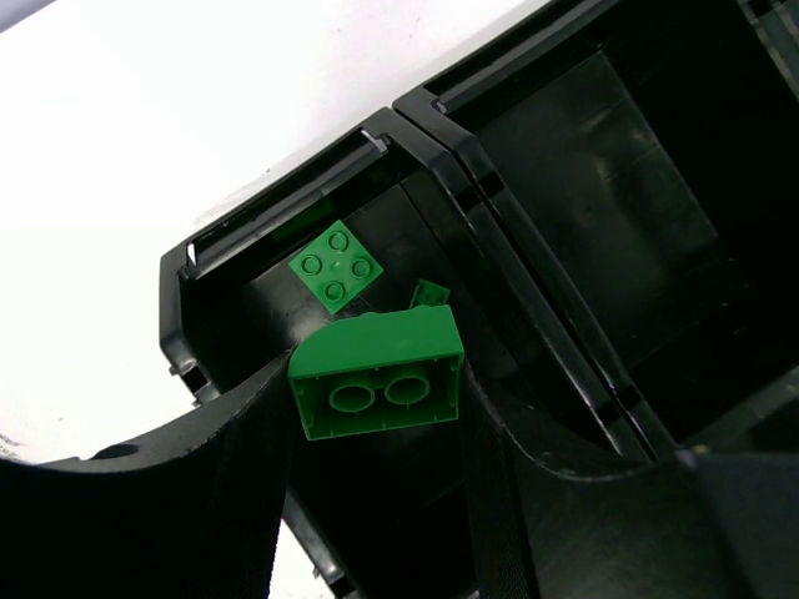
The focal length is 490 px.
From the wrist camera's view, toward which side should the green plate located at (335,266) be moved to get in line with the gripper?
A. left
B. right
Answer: B
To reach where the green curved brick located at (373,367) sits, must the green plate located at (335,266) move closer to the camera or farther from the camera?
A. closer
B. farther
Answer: A
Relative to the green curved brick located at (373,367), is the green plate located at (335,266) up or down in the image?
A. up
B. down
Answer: A
